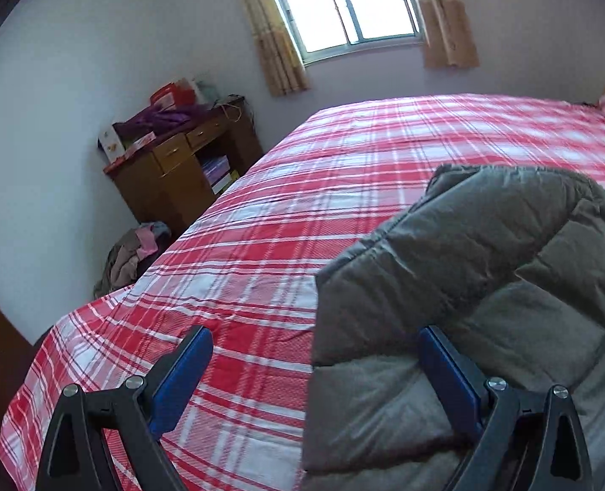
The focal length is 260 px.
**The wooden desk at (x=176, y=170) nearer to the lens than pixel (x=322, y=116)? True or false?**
false

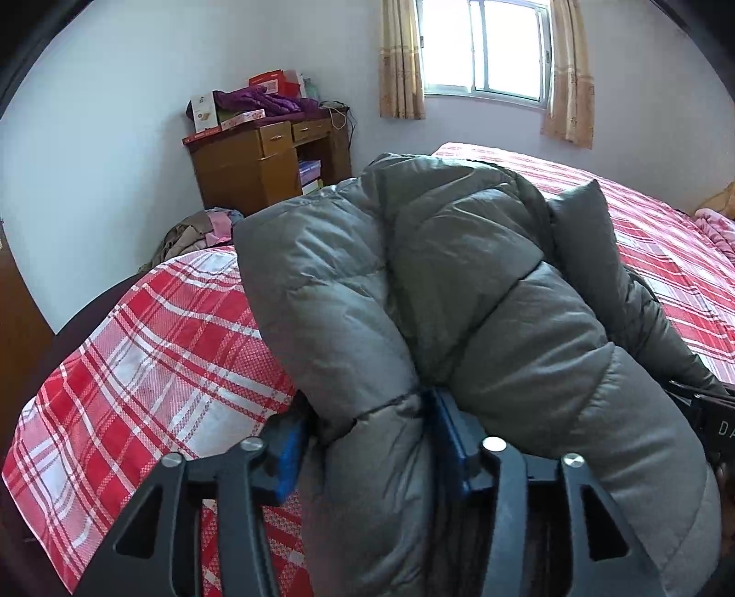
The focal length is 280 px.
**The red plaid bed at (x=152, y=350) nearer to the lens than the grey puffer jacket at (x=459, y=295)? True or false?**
false

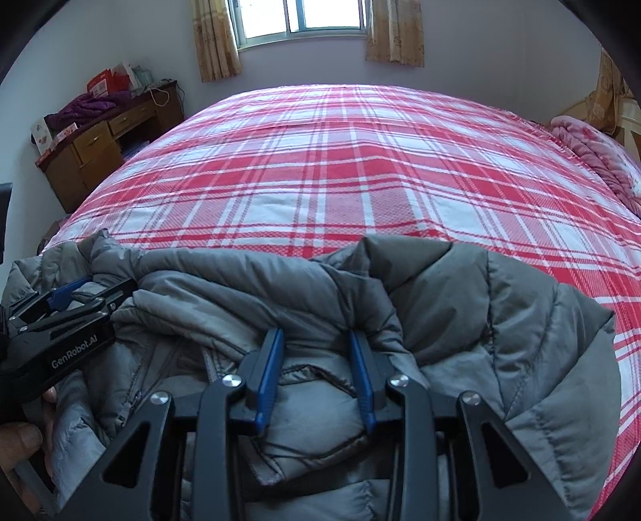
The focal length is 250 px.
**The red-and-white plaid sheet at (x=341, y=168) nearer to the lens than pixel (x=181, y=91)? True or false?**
true

